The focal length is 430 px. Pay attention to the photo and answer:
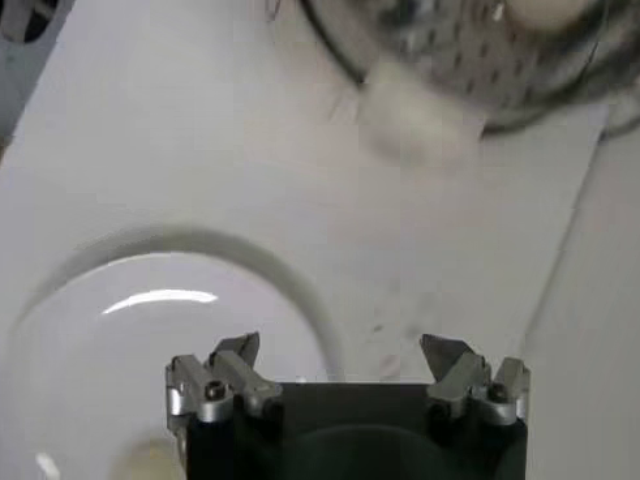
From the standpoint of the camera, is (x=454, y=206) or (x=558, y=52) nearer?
(x=558, y=52)

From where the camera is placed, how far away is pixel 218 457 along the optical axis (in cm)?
12.8

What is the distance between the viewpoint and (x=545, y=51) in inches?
13.36

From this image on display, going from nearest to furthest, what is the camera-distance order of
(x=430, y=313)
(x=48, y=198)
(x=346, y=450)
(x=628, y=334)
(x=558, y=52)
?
(x=346, y=450) < (x=558, y=52) < (x=48, y=198) < (x=430, y=313) < (x=628, y=334)

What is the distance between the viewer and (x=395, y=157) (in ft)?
1.517

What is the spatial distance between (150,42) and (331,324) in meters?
0.333

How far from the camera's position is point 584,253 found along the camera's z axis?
20.48 inches

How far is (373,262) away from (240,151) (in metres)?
0.182

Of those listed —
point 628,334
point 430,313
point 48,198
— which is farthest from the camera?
point 628,334

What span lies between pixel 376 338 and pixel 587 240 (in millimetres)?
294

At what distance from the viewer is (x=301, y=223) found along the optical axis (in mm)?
445

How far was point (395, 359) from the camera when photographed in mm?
473

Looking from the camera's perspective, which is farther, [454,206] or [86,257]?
[454,206]

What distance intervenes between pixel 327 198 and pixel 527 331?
0.291m

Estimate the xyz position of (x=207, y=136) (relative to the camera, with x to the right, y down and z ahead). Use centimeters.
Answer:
(-11.1, -10.2, 42.3)

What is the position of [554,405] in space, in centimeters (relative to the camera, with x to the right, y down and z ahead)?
(28.9, 20.3, 52.0)

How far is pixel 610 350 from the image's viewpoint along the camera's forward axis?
21.14 inches

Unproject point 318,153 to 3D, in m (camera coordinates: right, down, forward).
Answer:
(-0.001, -0.090, 0.446)

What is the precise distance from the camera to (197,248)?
42.2cm

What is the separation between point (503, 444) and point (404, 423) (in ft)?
0.105

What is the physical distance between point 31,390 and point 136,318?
0.363 ft

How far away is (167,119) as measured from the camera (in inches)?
16.29

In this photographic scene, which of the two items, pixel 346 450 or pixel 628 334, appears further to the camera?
pixel 628 334
